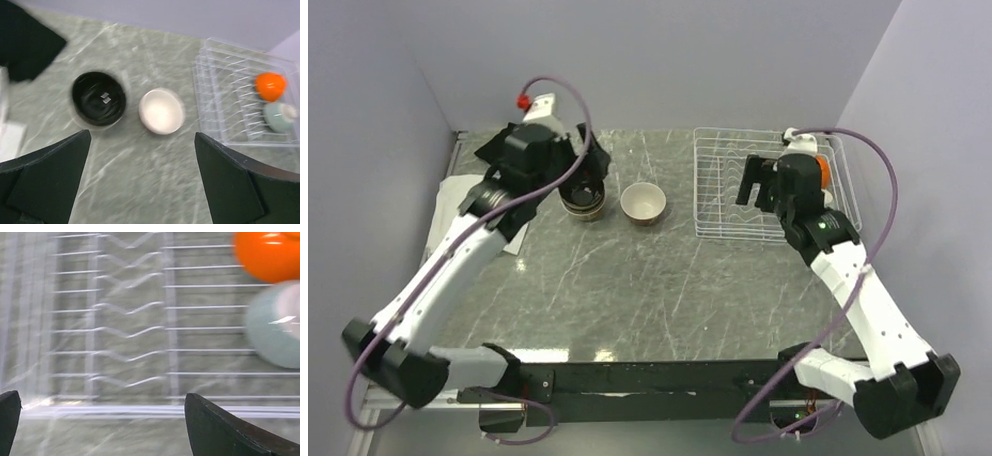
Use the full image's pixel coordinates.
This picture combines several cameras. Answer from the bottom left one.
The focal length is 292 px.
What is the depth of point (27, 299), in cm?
44.2
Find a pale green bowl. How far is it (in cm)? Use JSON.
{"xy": [298, 323], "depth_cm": 31.7}
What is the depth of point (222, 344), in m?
0.394
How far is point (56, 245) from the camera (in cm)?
45.5
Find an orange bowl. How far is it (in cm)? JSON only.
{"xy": [282, 238], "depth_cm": 34.0}
